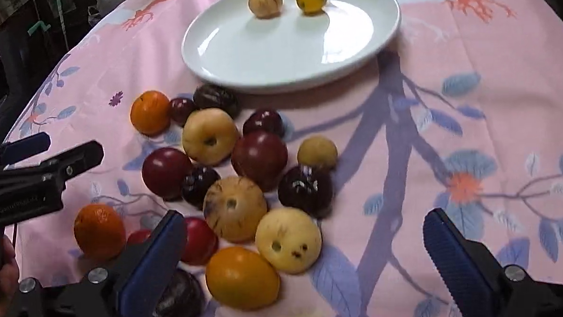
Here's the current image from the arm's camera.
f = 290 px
how wide the pale fruit is in centimeters? Answer: 4.0
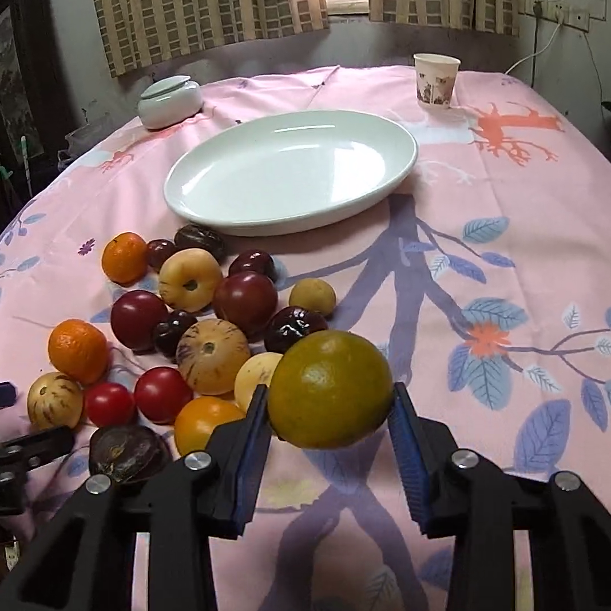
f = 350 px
how wide the green-yellow citrus is in centimeters? Answer: 3.9
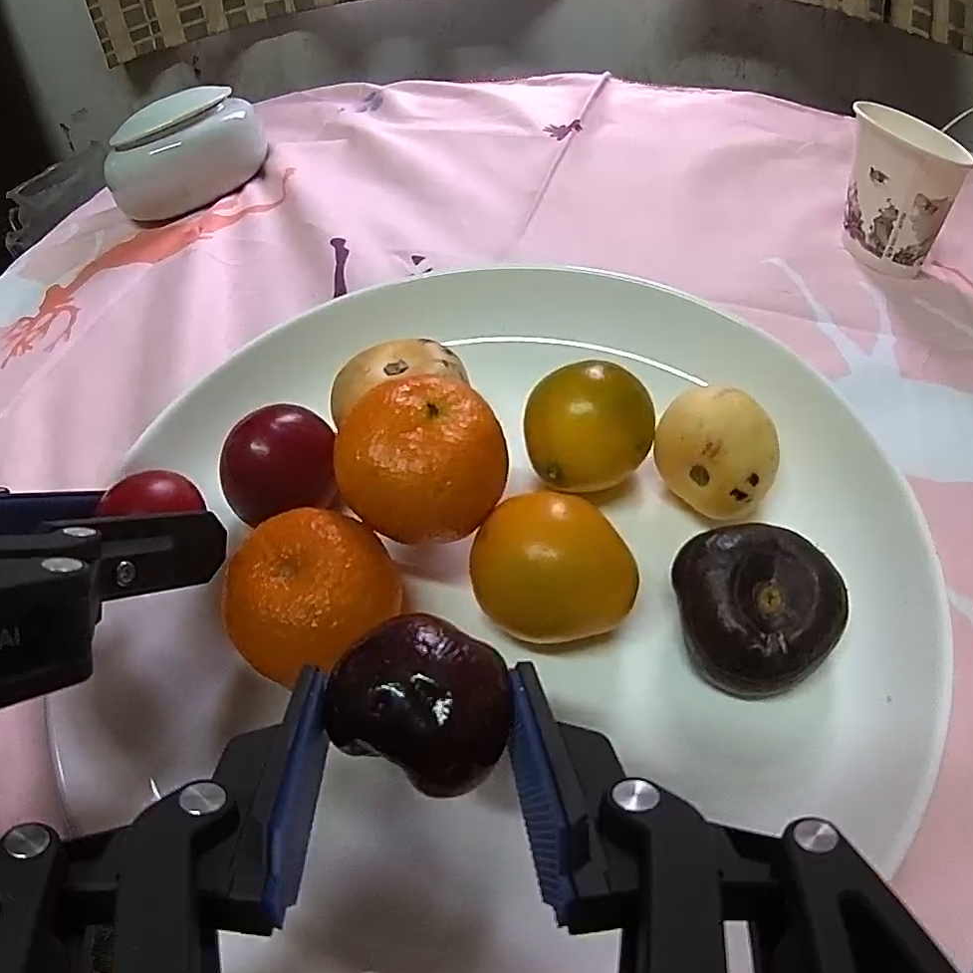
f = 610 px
how wide the dark purple fruit is in centimeters? Answer: 3.5
